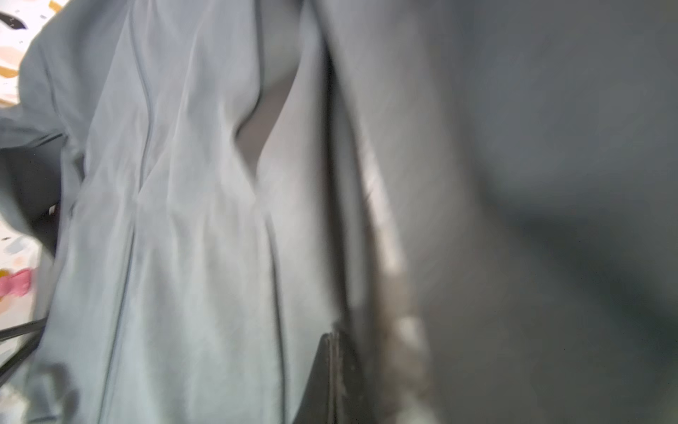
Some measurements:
what is distance of the spot at 604,278 to the camera
Answer:
6.5 cm
what is distance of the spot at 404,277 to the camera
Answer:
9.3 cm
what is distance of the spot at 126,406 to the camera
Answer:
16.9 cm
what is distance of the spot at 266,23 to the camera
Answer:
11.5 cm
what is distance of the spot at 532,20 to the camera
Answer:
7.7 cm
what is distance of the spot at 311,334 to the camera
Answer:
10.6 cm
